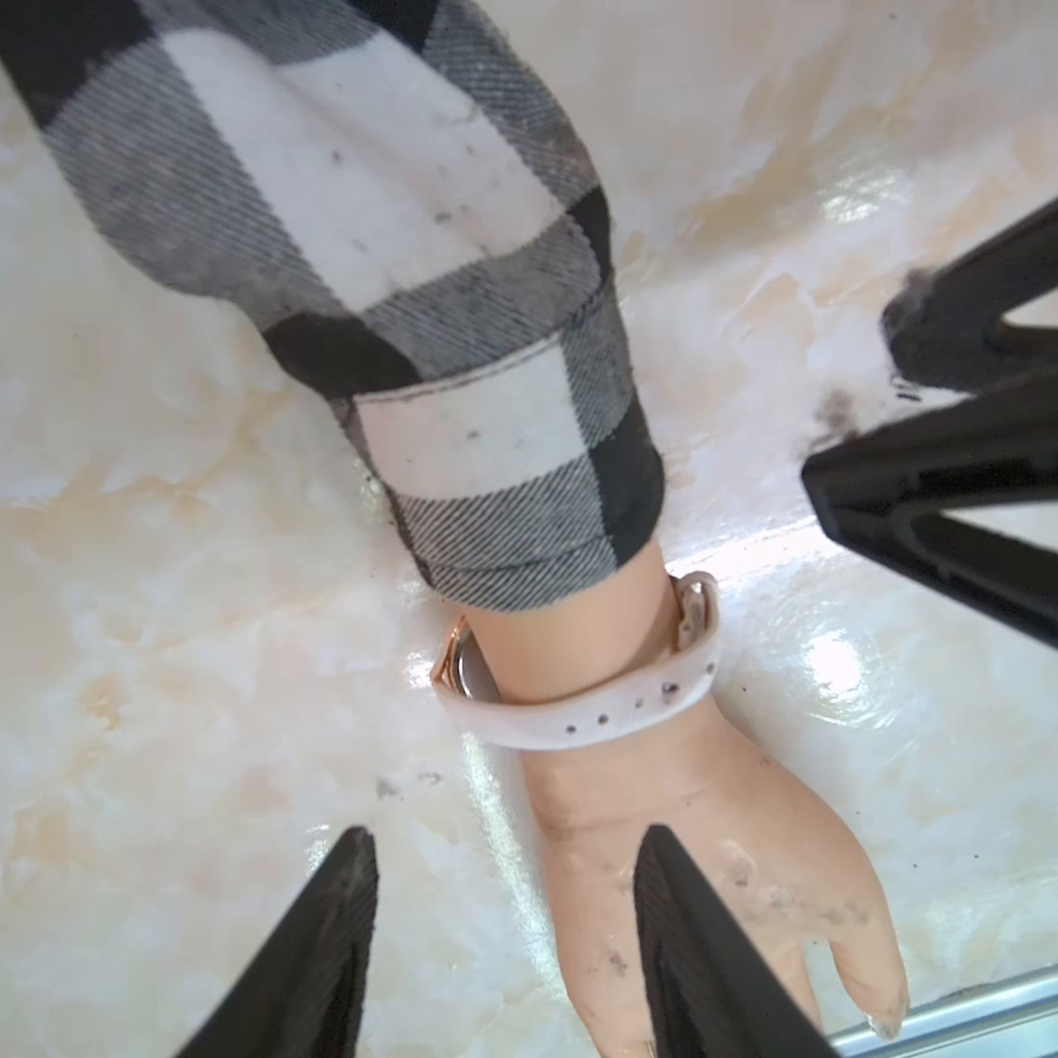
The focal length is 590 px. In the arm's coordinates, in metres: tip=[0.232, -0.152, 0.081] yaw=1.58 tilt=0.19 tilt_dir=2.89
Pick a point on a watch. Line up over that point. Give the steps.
Watch: pixel (592, 719)
Where the gripper would land: (503, 640)
Offset right in the picture: about 0.017 m
Offset up in the picture: about 0.005 m (measured parallel to the ground, though from here the point appears below the landing spot)
Picture right, in the arm's axes = (cos(yaw), sin(yaw)) = (cos(1.58), sin(1.58)) = (-0.009, 1.000)
Picture up, in the arm's axes = (-sin(yaw), cos(yaw)) = (-1.000, -0.009)
Move = offset right * picture right + offset up * picture up = 0.017 * (-0.009, 1.000) + 0.005 * (-1.000, -0.009) = (-0.005, 0.017) m
Goal = tip + move = (0.232, -0.152) + (-0.005, 0.017) = (0.227, -0.135) m
Distance to move = sqrt((-0.005)^2 + 0.017^2) = 0.018 m
Lined up already (within 0.02 m)? 0.018 < 0.02, so yes
